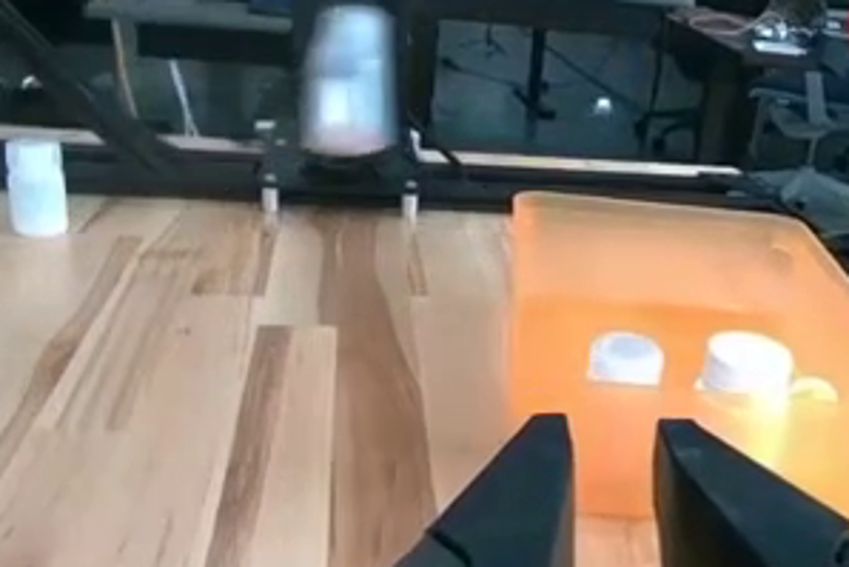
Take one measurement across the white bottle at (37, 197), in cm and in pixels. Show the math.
Real size ≈ 6.3 cm
Opposite edges: (37, 141), (37, 235)
Apparent size = 235 − 141 = 94 px
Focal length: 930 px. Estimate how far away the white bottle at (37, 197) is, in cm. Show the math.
Depth = focal length × real size / apparent size = 930 × 6.3 / 94 = 62.3 cm
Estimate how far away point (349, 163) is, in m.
0.751
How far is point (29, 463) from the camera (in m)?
0.385
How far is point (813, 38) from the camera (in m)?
2.681
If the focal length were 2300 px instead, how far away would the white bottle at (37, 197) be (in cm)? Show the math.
Depth = focal length × real size / apparent size = 2300 × 6.3 / 94 = 154.1 cm
